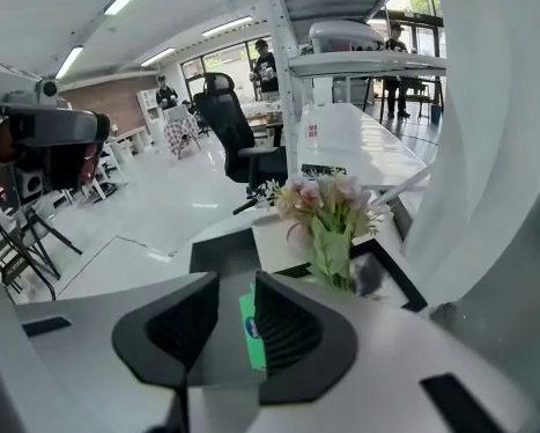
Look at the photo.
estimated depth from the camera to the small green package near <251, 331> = 13.5 cm.
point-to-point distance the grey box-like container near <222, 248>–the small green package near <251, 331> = 19.3 cm.
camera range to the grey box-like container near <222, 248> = 31.1 cm.
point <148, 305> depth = 6.5 cm.
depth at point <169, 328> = 6.8 cm.
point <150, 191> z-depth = 190.2 cm.
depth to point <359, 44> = 53.7 cm.
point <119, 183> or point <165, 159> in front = Point <119, 183>.
